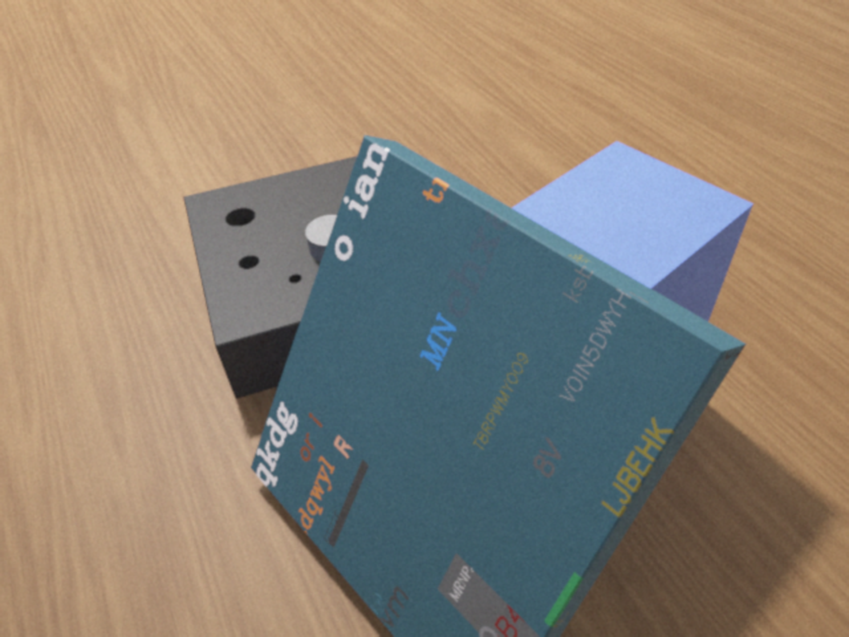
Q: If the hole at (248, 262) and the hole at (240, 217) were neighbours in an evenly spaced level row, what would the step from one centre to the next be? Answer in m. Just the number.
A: 0.029
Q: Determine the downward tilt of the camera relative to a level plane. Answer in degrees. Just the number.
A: 46
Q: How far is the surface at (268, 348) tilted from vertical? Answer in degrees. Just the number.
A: 0
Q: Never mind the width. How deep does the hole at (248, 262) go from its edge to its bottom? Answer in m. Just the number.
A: 0.005
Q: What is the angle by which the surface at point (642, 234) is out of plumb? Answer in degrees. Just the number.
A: 90
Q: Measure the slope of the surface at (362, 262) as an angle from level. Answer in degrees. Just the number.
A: 58
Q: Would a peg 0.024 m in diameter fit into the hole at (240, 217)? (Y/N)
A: N
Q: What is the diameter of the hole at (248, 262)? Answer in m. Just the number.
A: 0.008
